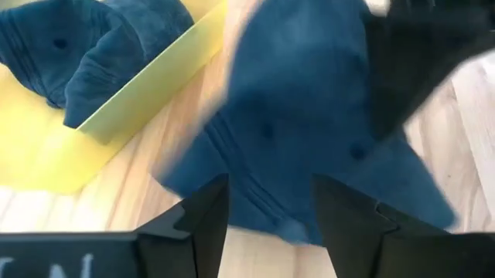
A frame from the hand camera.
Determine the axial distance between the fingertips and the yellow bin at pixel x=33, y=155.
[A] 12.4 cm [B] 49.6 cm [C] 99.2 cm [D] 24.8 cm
[A] 12.4 cm
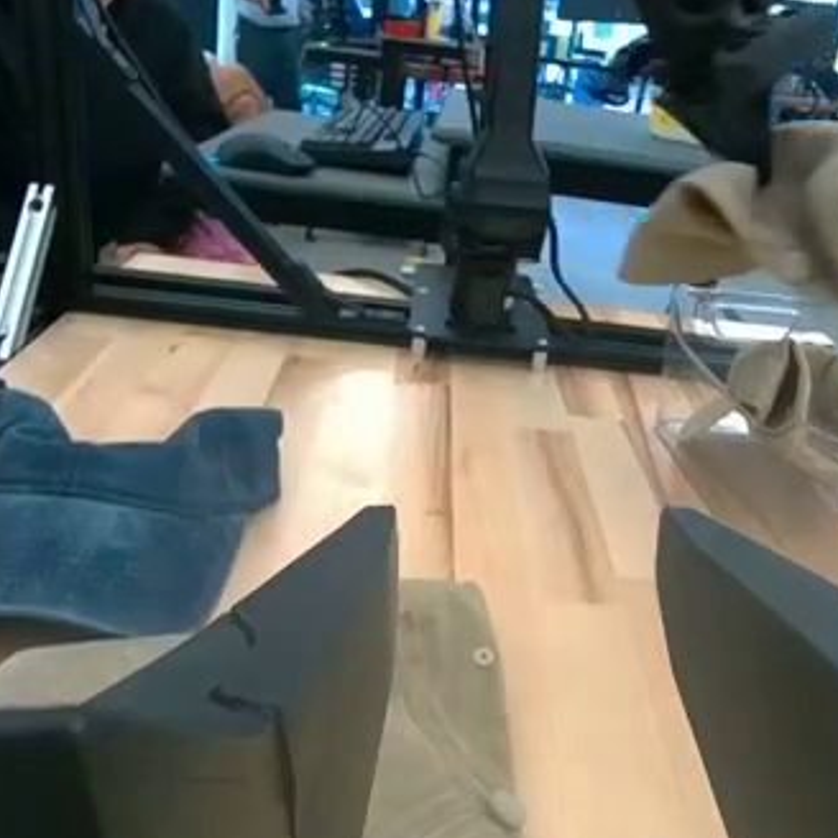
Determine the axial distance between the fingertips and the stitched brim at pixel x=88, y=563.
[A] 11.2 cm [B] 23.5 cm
[B] 23.5 cm
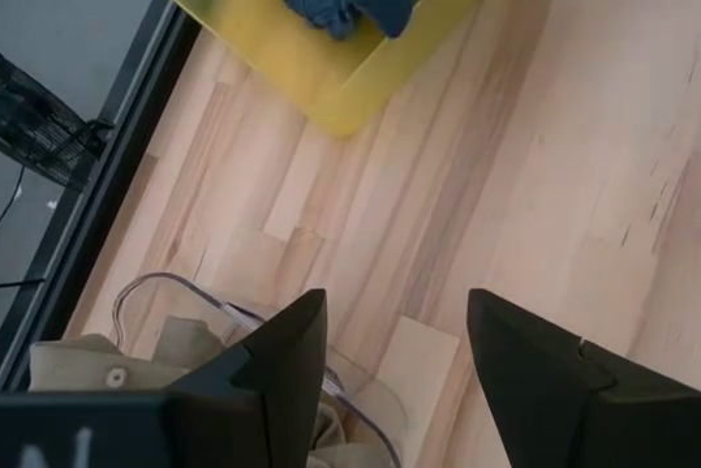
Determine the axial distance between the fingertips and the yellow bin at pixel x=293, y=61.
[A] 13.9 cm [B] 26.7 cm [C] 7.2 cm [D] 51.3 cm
[B] 26.7 cm
